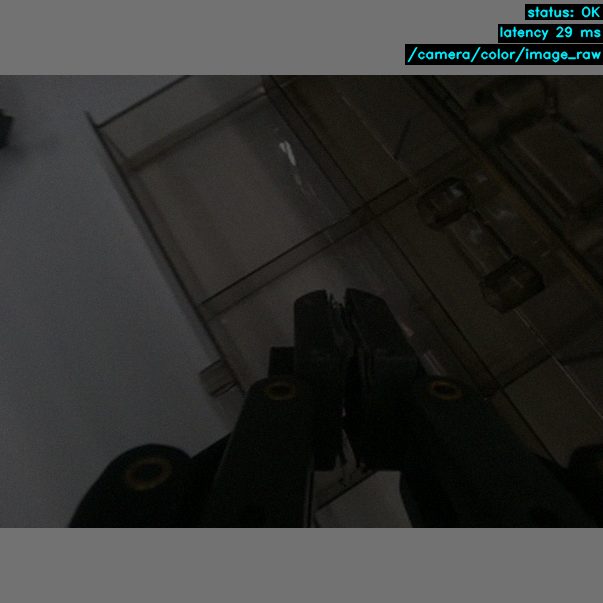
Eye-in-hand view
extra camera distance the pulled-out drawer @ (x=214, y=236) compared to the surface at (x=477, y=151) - 6.7 centimeters
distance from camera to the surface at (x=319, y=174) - 16.4 centimeters
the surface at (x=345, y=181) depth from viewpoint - 16.3 centimeters
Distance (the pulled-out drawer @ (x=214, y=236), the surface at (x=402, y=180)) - 7.7 centimeters
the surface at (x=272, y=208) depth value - 16.1 centimeters
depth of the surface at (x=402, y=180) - 16.2 centimeters
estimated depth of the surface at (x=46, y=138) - 17.4 centimeters
